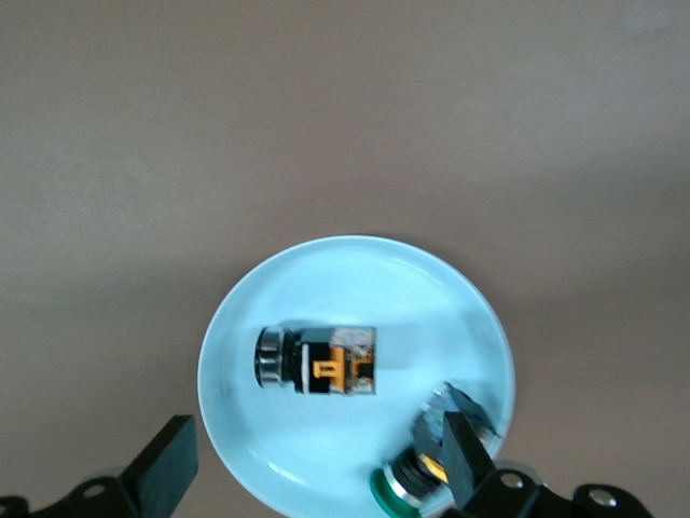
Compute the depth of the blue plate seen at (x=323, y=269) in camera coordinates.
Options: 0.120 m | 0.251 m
0.251 m

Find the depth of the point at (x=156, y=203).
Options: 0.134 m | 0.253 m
0.253 m

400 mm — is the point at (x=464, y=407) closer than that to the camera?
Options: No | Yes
Yes

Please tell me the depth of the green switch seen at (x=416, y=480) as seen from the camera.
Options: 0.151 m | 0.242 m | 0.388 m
0.242 m

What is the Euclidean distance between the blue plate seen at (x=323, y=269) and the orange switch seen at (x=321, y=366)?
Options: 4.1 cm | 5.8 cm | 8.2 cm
5.8 cm

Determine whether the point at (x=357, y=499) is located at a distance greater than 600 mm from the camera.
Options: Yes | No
No

